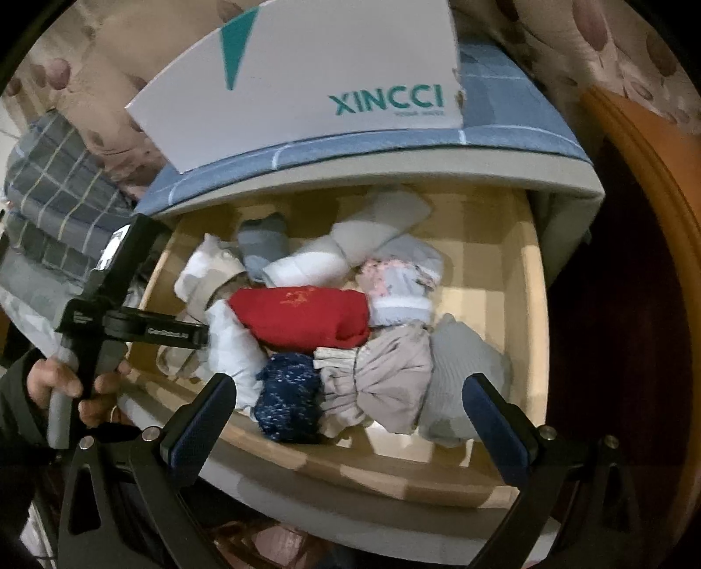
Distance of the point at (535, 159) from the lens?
11.7 cm

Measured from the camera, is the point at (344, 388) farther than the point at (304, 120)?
yes

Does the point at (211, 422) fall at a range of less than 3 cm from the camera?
no

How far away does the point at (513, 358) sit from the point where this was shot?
17.6 cm

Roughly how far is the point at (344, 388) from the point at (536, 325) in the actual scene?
14.7 cm

